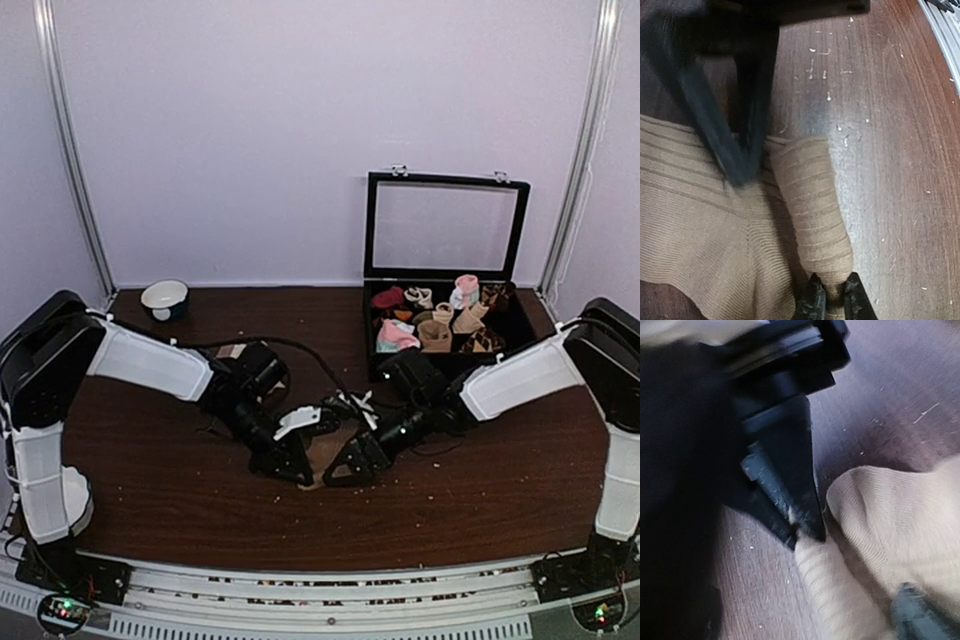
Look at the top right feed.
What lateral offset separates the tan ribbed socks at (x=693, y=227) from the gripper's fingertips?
The left/right displacement of the tan ribbed socks at (x=693, y=227) relative to the tool tip is 61 millimeters to the left.
